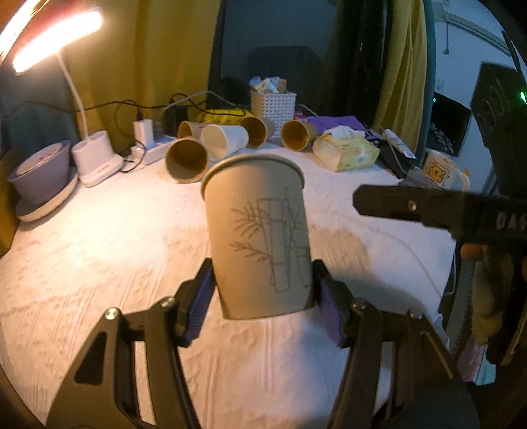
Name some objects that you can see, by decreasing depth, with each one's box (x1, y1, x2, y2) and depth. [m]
white plastic basket: [251, 91, 297, 137], 0.458 m
yellow tissue pack: [189, 108, 254, 125], 0.428 m
black power adapter: [164, 99, 188, 137], 0.368 m
white power strip: [130, 135, 177, 165], 0.357 m
yellow tissue pack: [313, 135, 380, 172], 0.347 m
white paper cup: [201, 124, 249, 161], 0.337 m
white charger: [133, 119, 156, 150], 0.329 m

